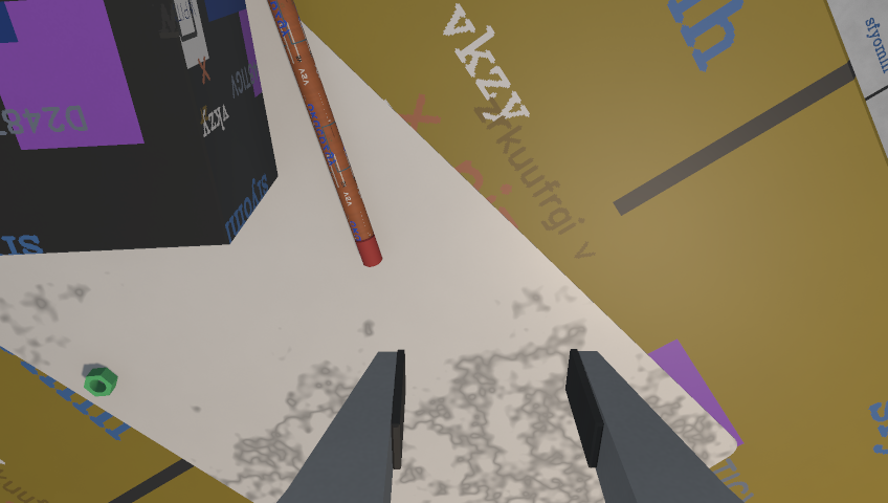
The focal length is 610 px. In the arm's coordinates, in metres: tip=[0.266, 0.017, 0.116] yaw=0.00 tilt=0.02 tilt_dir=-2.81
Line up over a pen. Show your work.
Pen: at (325, 128)
Where the gripper would land: (464, 129)
Gap right in the picture ≈ -0.056 m
Gap up in the picture ≈ 0.002 m
Picture right, in the arm's axes = (cos(yaw), sin(yaw)) = (cos(0.00), sin(0.00)) = (1.000, 0.000)
Picture up, in the arm's axes = (-sin(yaw), cos(yaw)) = (0.000, 1.000)
Move = gap right × picture right + gap up × picture up = -0.056 × (1.000, 0.000) + 0.002 × (0.000, 1.000) = (-0.056, 0.002) m
New position = tip + move = (0.266, 0.017) + (-0.056, 0.002) = (0.210, 0.019) m
Distance to move = √((-0.056)² + 0.002²) = 0.056 m
Lined up already (within 0.02 m)? 0.056 ≥ 0.02, so no
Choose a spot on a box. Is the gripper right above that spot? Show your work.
Box: at (129, 125)
Where the gripper would land: (464, 129)
Gap right in the picture ≈ -0.103 m
Gap up in the picture ≈ 0.020 m
Picture right, in the arm's axes = (cos(yaw), sin(yaw)) = (cos(0.00), sin(0.00)) = (1.000, 0.000)
Picture up, in the arm's axes = (-sin(yaw), cos(yaw)) = (0.000, 1.000)
Move = gap right × picture right + gap up × picture up = -0.103 × (1.000, 0.000) + 0.020 × (0.000, 1.000) = (-0.103, 0.020) m
New position = tip + move = (0.266, 0.017) + (-0.103, 0.020) = (0.163, 0.037) m
Distance to move = √((-0.103)² + 0.020²) = 0.105 m
Lined up (within 0.02 m)? 0.105 ≥ 0.02, so no
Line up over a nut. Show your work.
Nut: at (98, 386)
Where the gripper would land: (464, 129)
Gap right in the picture ≈ -0.184 m
Gap up in the picture ≈ -0.134 m
Picture right, in the arm's axes = (cos(yaw), sin(yaw)) = (cos(0.00), sin(0.00)) = (1.000, 0.000)
Picture up, in the arm's axes = (-sin(yaw), cos(yaw)) = (0.000, 1.000)
Move = gap right × picture right + gap up × picture up = -0.184 × (1.000, 0.000) + (-0.134) × (0.000, 1.000) = (-0.184, -0.134) m
New position = tip + move = (0.266, 0.017) + (-0.184, -0.134) = (0.082, -0.117) m
Distance to move = √((-0.184)² + (-0.134)²) = 0.228 m
Lined up already (within 0.02 m)? 0.228 ≥ 0.02, so no
